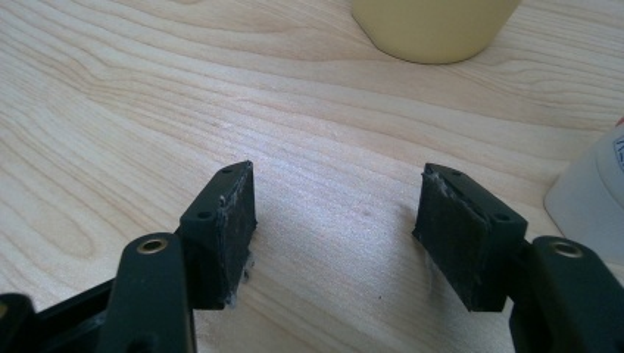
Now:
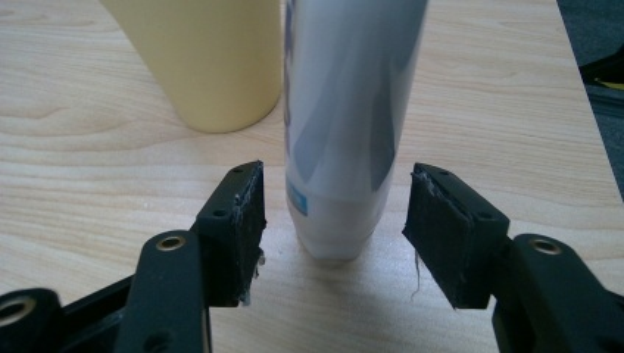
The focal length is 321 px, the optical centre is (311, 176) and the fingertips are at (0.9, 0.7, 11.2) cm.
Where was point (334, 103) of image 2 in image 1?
out of view
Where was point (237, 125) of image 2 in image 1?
[442, 58]
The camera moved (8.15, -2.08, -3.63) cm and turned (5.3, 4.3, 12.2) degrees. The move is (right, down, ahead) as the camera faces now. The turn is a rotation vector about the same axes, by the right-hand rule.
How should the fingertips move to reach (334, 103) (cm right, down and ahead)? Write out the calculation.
Match in image 1: out of view, so can't triangulate
Estimated depth ≈ 8.3 cm
Right of the camera = (x - centre x) · depth / focal length = (334 - 311) · 8.3 / 321 = 0.6 cm
Down from the camera = (y - centre y) · depth / focal length = (103 - 176) · 8.3 / 321 = -1.9 cm
From the fingertips = (right, down, depth) - fingertips = (0.6, -1.9, 8.3) - (0.9, 0.7, 11.2) = (-0.3, -2.6, -2.9) cm
Between the fingers? no
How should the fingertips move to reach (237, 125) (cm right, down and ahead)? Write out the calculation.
Match in image 1: (442, 58)
Lens distortion: small
With the camera's turn undone = (442, 58) rotated by (-5.3, -4.3, -12.2) degrees = (388, 72)
Shift in x = 388 - 237 = 151 px
Pixels from centre = 388 - 311 = 77 px
Depth = (focal length · move right - pixels from centre · move ahead) / shift = (321 · 8.15 - 77 · (-3.63)) / 151 = (2616.15 - (-279.51)) / 151 = 2895.66 / 151 = 19.2 cm
Right of the camera = (x - centre x) · depth / focal length = (237 - 311) · 19.2 / 321 = -4.4 cm
Down from the camera = (y - centre y) · depth / focal length = (125 - 176) · 19.2 / 321 = -3.1 cm
From the fingertips = (right, down, depth) - fingertips = (-4.4, -3.1, 19.2) - (0.9, 0.7, 11.2) = (-5.3, -3.8, 8.0) cm
Between the fingers? no
